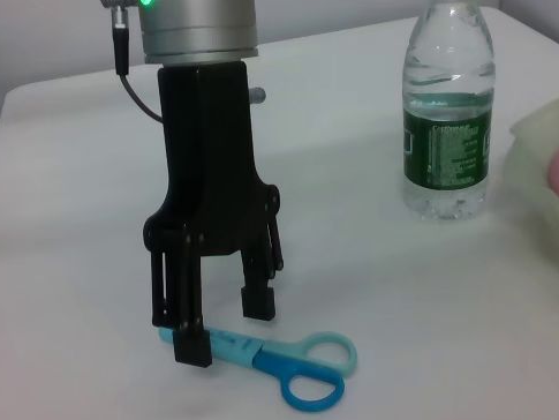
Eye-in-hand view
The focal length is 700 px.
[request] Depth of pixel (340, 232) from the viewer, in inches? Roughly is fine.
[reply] Pixel (340, 232) sits 20in from the camera.
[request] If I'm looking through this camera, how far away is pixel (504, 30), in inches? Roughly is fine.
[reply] Relative to the camera, pixel (504, 30) sits at a depth of 32in.
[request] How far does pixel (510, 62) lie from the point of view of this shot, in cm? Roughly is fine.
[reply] Pixel (510, 62) appears at a camera distance of 74cm.
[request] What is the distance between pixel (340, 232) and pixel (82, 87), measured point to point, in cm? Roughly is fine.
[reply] Taking depth into account, pixel (340, 232) and pixel (82, 87) are 42cm apart.
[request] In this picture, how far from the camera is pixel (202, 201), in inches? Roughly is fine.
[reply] Pixel (202, 201) is at a depth of 14in.
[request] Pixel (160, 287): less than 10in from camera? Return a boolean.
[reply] False
